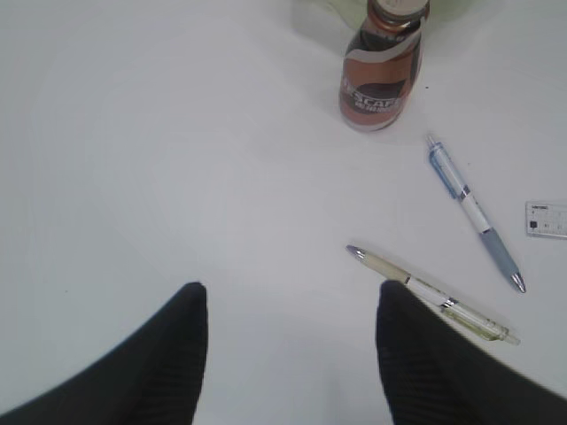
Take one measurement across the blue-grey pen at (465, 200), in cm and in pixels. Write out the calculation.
True span ≈ 14.7 cm
Endpoints: (426, 137), (522, 292)
Span in pixels = √((522 - 426)² + (292 - 137)²) = 182 px
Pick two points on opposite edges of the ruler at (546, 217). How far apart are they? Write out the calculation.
True span ≈ 2.9 cm
Endpoints: (546, 202), (546, 236)
Span in pixels = 236 - 202 = 34 px
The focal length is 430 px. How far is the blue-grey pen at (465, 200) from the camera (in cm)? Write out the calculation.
Distance = focal length · true span / span in pixels = 430 · 14.7 / 182 = 34.7 cm
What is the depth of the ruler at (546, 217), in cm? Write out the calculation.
Distance = focal length · true span / span in pixels = 430 · 2.9 / 34 = 36.7 cm
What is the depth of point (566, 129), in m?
0.38
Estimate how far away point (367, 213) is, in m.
0.37
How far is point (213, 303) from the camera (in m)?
0.36
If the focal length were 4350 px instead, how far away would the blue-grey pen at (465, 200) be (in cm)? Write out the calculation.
Distance = focal length · true span / span in pixels = 4350 · 14.7 / 182 = 351.3 cm
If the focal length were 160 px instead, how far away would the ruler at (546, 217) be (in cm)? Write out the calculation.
Distance = focal length · true span / span in pixels = 160 · 2.9 / 34 = 13.6 cm
